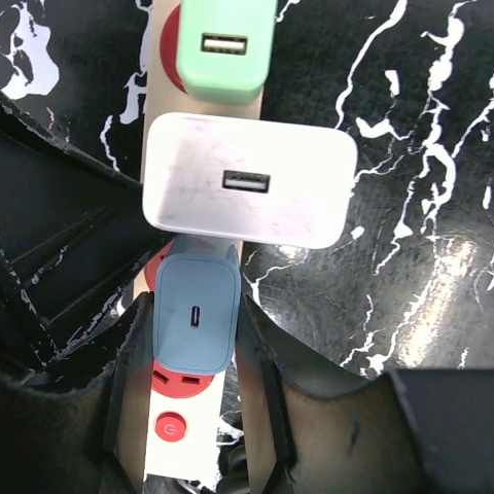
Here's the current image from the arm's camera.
the green plug @ (226,35) lateral position vs fingertips	Right: 0.009 metres
approach-axis distance from fingertips to the green plug @ (226,35)	0.033 metres
